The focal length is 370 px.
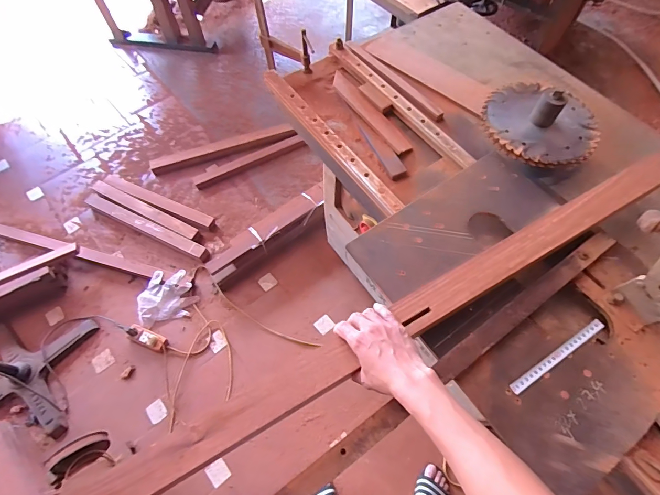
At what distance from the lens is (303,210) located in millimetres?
1576

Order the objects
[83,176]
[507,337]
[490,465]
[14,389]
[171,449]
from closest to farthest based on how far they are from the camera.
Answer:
[490,465] → [171,449] → [507,337] → [14,389] → [83,176]

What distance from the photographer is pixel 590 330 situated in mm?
601

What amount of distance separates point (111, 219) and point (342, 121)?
1.285m

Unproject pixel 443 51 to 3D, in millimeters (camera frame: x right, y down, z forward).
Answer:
(318, -548, 1029)

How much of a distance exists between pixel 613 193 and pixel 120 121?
2.301 metres

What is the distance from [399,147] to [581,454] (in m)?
0.646

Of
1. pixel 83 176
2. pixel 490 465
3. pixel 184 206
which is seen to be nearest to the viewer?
pixel 490 465

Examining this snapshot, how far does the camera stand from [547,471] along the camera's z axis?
50.8cm

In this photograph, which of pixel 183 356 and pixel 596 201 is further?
pixel 183 356

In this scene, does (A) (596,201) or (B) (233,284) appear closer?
(A) (596,201)

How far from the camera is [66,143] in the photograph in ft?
6.675

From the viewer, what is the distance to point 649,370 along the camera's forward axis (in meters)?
0.573

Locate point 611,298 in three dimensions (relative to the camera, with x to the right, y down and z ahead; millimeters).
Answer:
(477, 87, 625)

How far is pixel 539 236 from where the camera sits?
2.048 ft

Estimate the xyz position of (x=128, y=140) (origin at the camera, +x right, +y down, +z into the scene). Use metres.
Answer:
(-1.105, -0.584, 2.016)

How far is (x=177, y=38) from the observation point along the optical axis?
2380 millimetres

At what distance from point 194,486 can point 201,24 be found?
2.487 m

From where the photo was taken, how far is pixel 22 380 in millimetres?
1226

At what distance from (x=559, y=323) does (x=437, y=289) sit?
0.226 m

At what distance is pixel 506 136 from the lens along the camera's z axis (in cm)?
77.3

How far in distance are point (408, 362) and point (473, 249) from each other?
314mm

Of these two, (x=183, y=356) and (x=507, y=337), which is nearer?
(x=507, y=337)
